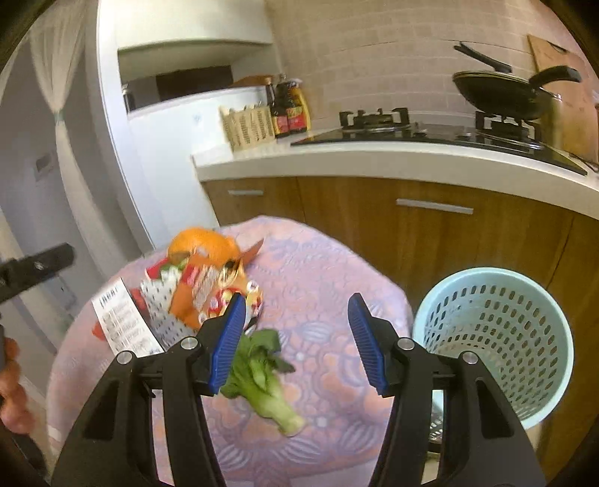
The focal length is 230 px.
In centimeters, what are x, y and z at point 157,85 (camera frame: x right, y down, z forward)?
(-130.3, -146.3, 145.4)

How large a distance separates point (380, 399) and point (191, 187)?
2.478 ft

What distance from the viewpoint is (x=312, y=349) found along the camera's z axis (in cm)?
19.7

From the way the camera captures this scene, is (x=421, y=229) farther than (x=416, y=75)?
No

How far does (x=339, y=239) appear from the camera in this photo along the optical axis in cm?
52.6

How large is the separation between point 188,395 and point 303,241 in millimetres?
305

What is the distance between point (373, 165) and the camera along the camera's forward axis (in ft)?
1.21

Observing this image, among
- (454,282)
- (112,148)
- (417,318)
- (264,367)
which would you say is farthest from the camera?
(112,148)

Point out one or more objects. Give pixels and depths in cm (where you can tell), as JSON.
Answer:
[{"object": "wicker basket", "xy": [246, 127], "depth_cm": 72.2}, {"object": "black frying pan", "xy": [498, 91]}, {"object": "white counter", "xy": [374, 159], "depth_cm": 36.1}, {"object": "gas hob", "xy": [404, 127]}, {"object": "tiled wall", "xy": [374, 52], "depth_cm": 63.5}]

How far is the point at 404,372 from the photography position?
0.206 ft

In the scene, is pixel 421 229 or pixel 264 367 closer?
pixel 264 367

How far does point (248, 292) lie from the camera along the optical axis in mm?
233

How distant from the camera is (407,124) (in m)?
0.54

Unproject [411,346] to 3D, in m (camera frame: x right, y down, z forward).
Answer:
(0.042, 0.037, 0.071)

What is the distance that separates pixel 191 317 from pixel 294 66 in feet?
3.69

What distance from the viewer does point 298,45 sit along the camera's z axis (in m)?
0.77

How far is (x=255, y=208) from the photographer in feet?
2.10

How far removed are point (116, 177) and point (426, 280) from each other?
3.069 feet
